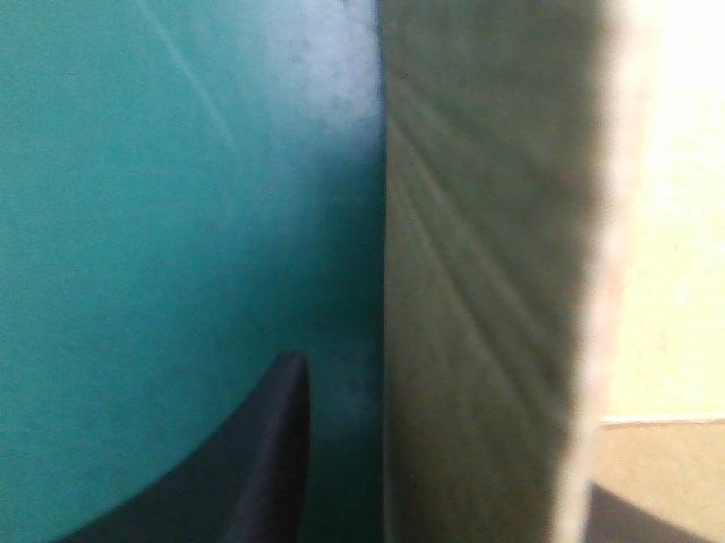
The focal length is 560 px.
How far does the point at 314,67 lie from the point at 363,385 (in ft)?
0.303

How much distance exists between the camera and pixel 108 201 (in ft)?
0.521

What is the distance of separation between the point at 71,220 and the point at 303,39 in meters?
0.083

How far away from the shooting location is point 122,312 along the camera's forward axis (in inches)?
6.51

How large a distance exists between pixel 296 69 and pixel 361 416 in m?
0.103

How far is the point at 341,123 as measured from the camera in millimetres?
153

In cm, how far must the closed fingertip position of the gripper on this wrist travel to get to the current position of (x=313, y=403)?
5.4

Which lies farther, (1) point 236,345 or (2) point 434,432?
(1) point 236,345

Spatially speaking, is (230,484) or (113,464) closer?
(230,484)

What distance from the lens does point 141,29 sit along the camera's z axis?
5.88 inches

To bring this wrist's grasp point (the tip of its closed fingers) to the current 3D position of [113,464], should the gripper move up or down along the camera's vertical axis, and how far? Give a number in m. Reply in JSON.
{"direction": "down", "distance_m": 0.037}

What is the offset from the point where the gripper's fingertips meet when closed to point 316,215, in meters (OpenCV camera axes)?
(-0.013, -0.040, 0.038)

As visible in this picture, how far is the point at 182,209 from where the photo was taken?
0.159 metres

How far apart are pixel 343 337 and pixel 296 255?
0.093ft

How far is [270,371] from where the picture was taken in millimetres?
104

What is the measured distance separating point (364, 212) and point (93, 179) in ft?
0.250

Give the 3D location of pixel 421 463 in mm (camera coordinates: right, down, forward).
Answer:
(10, 35, 91)

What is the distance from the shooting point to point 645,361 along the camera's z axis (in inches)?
6.18

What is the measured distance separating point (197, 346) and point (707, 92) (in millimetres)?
153

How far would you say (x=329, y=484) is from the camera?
175 millimetres

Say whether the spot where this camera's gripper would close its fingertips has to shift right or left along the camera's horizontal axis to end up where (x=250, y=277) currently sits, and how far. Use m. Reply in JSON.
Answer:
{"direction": "left", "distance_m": 0.033}

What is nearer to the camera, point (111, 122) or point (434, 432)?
point (434, 432)

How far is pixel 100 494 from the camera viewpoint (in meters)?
0.177

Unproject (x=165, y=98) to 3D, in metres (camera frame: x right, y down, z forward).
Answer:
(-0.052, -0.039, 0.153)

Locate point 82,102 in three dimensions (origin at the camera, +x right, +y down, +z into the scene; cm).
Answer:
(-7.5, -3.8, 15.4)
